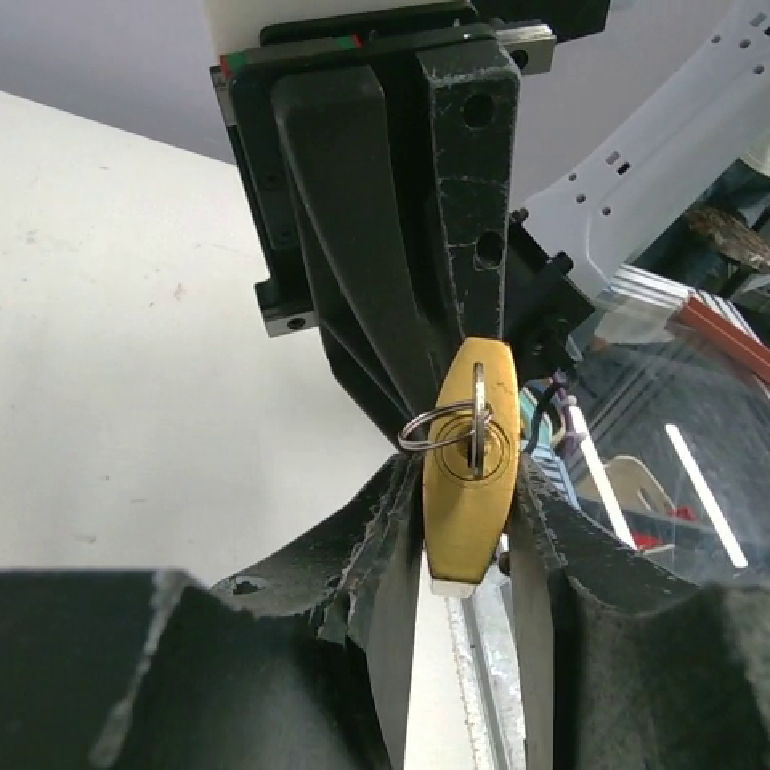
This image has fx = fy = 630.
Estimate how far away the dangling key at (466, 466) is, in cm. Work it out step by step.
True size: about 1.7 cm
Endpoints: (426, 461), (515, 474)
Apparent size = sqrt((515 - 426)^2 + (474 - 461)^2) = 90 px
Depth = focal length * true size / apparent size = 630 * 1.7 / 90 = 11.9 cm
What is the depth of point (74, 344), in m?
0.366
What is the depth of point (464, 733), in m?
0.313
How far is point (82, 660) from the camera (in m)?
0.032
